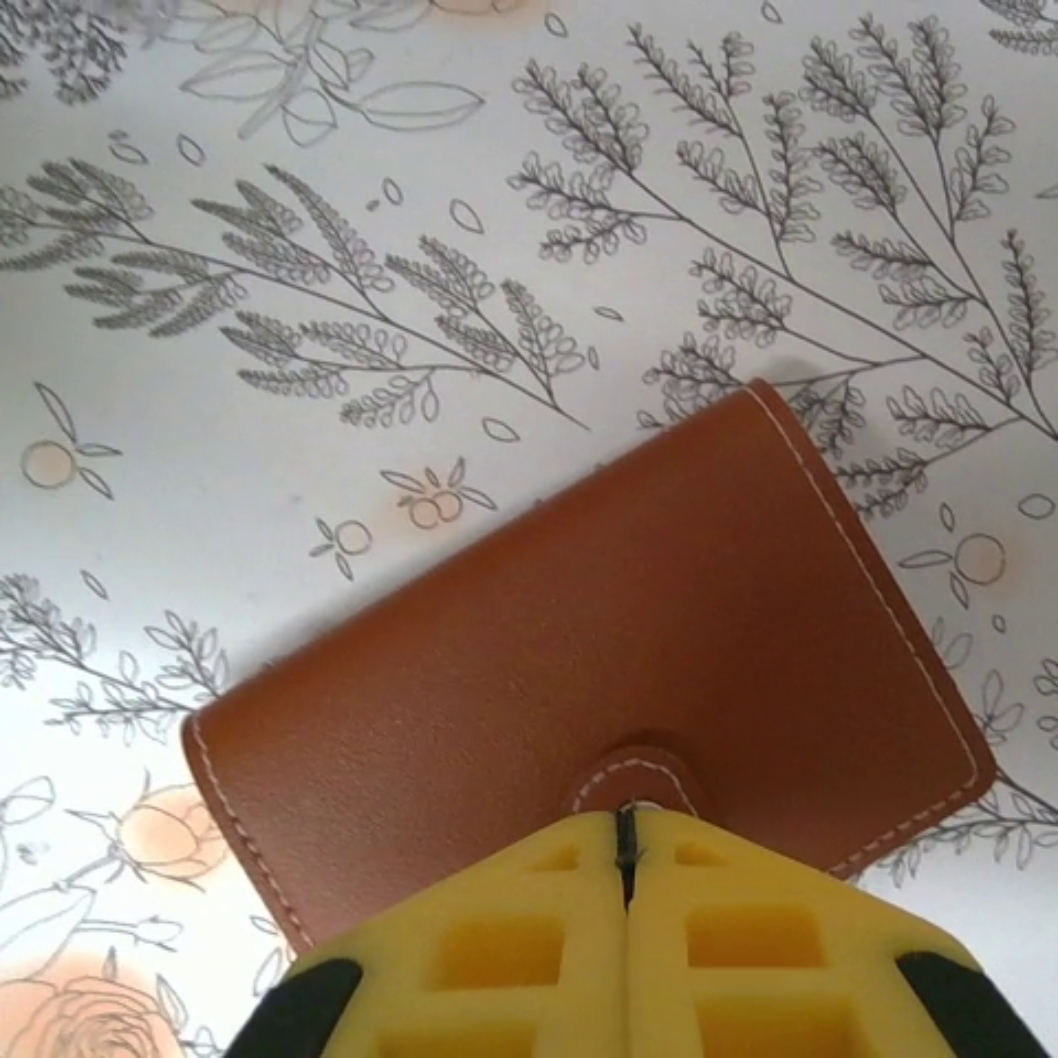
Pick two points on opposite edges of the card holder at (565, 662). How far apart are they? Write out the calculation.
Physical size ≈ 10.6 cm
Opposite edges: (283, 930), (891, 576)
Size in the image = √((891 − 283)² + (930 − 576)²) = 704 px
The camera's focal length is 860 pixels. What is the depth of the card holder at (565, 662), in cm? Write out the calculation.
Distance = focal length × physical size ÷ size in the image = 860 × 10.6 ÷ 704 = 12.9 cm
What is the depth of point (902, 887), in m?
0.150
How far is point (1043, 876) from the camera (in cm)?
15.1
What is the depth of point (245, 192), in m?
0.145
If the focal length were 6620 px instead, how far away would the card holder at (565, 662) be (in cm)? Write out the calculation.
Distance = focal length × physical size ÷ size in the image = 6620 × 10.6 ÷ 704 = 99.7 cm
